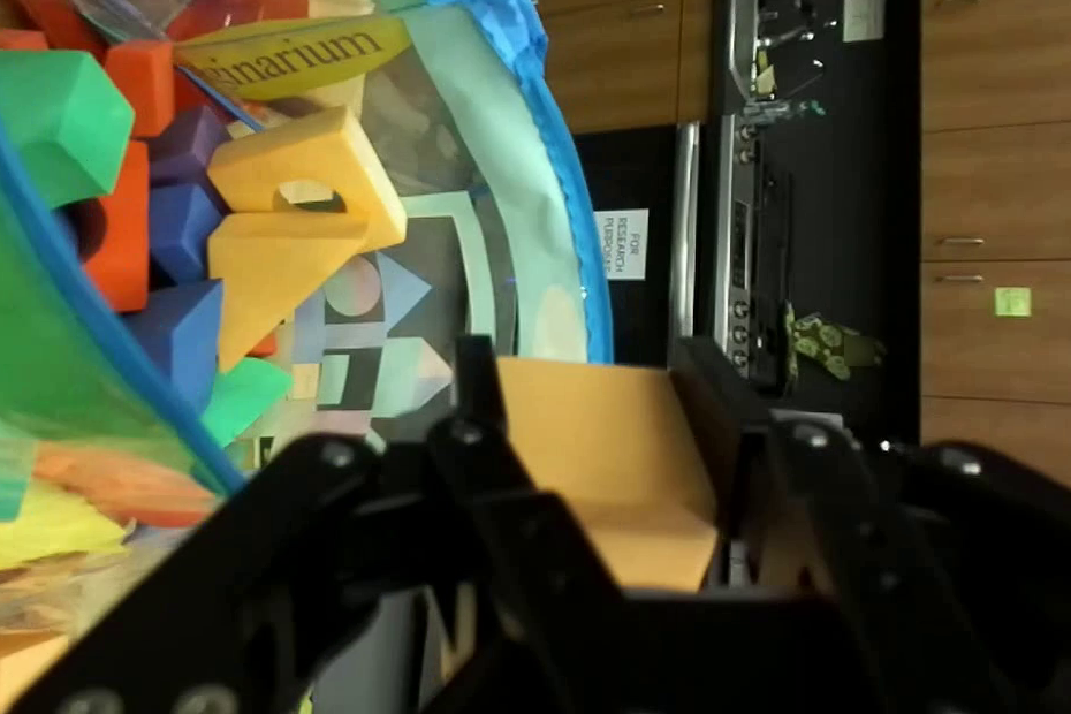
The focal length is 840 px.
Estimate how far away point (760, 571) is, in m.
0.125
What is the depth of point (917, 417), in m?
2.466
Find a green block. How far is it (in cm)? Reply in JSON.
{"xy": [58, 120], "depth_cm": 27.3}
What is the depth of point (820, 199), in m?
2.667
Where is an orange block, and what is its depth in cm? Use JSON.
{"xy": [609, 448], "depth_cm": 14.7}
